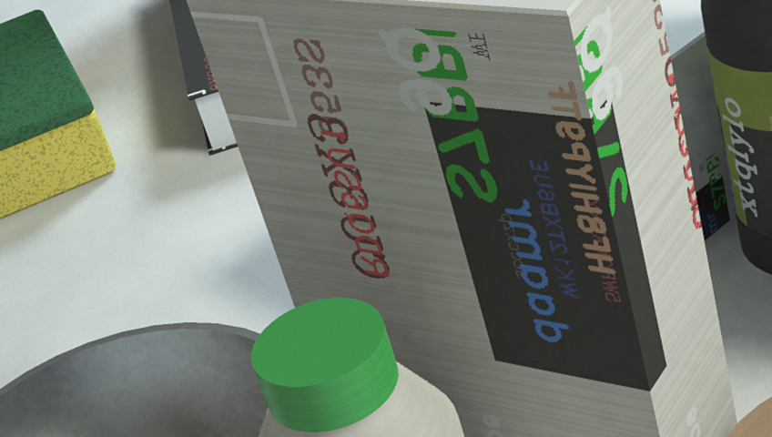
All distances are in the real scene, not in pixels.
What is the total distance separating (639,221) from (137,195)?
12.24 inches

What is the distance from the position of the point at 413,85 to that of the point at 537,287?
0.056 metres

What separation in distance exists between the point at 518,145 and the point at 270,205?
8.2 cm

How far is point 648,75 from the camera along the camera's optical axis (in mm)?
374

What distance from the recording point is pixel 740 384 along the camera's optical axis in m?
0.482

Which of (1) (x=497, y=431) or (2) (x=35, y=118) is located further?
(2) (x=35, y=118)

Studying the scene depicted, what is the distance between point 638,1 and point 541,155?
0.038 m

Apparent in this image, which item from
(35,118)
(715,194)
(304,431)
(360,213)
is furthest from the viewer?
(35,118)

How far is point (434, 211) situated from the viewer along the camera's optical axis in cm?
39.7

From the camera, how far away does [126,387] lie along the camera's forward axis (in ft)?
1.669

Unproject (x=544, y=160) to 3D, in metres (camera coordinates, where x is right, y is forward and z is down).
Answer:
(0.034, 0.369, -0.012)

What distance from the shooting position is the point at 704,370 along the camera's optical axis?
1.374ft

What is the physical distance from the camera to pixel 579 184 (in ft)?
1.205

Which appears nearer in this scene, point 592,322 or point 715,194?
point 592,322

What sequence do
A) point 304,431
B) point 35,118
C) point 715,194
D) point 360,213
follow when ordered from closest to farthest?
point 304,431 → point 360,213 → point 715,194 → point 35,118

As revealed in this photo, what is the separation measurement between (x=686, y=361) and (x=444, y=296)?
0.059 metres

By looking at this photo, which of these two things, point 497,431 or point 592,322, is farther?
point 497,431

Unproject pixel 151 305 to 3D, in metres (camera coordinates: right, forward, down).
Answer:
(-0.080, 0.588, 0.030)

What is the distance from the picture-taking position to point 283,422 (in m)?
0.375

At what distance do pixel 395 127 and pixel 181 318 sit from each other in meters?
0.210

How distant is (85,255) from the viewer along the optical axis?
2.053ft

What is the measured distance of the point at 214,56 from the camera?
40.6 cm

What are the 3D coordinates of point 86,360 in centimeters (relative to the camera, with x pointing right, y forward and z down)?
(-8.7, 50.5, 4.1)
